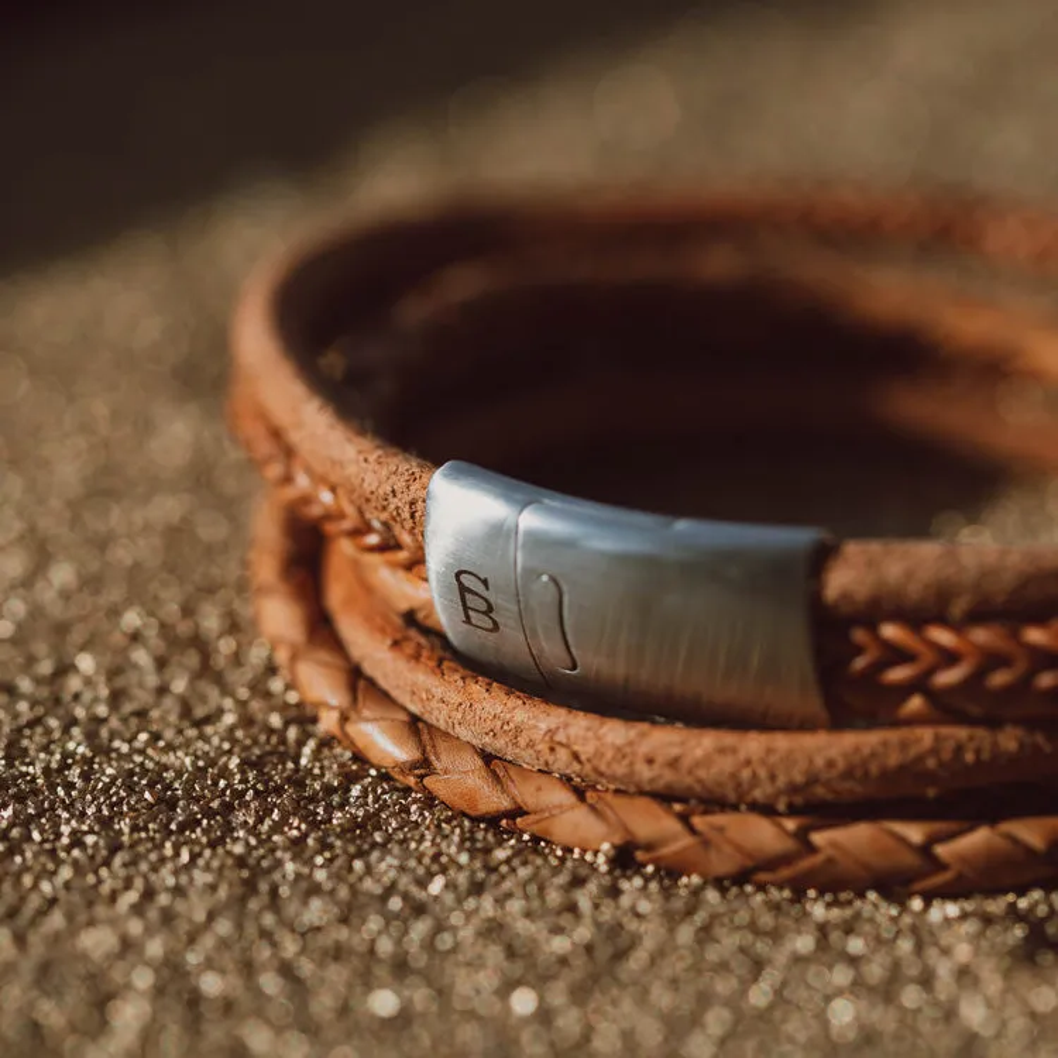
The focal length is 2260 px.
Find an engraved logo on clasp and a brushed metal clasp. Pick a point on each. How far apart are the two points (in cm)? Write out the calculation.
Engraved logo on clasp: pixel (476, 601), depth ≈ 14.8 cm
Brushed metal clasp: pixel (624, 601), depth ≈ 14.0 cm
Offset in the image plane ≈ 0.9 cm
Depth offset = 14.8 - 14.0 = 0.8 cm
Straight-line distance = √(offset in the image plane² + depth offset²) = √(0.9² + 0.8²) = 1.2 cm
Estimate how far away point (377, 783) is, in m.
0.157
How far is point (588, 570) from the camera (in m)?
0.140
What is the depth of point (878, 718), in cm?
14.3
